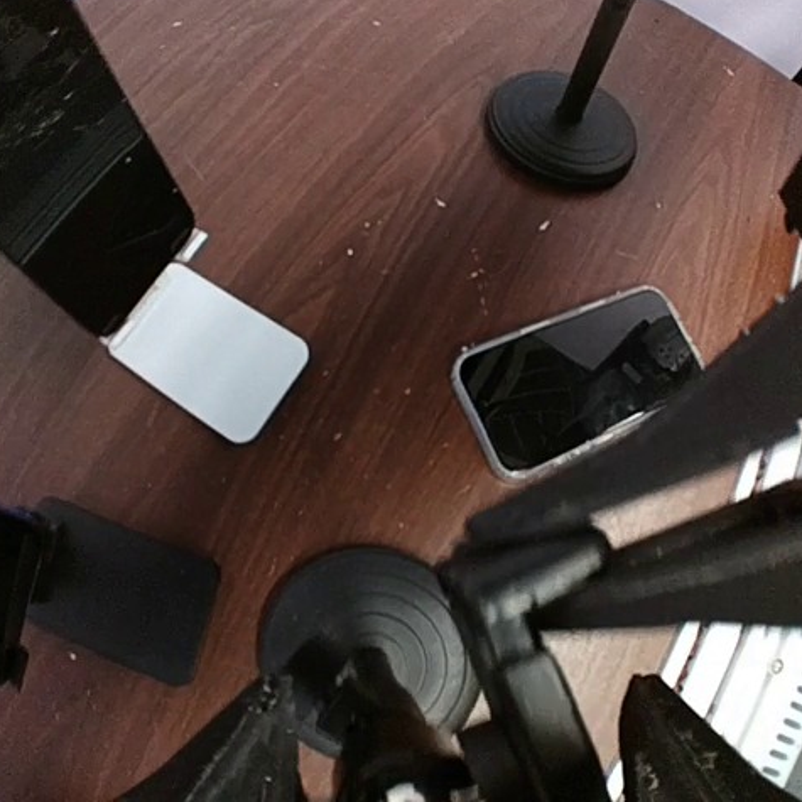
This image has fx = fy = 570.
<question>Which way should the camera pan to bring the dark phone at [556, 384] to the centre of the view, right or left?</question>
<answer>Right.</answer>
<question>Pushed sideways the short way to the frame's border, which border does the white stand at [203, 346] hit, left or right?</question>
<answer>Left.</answer>
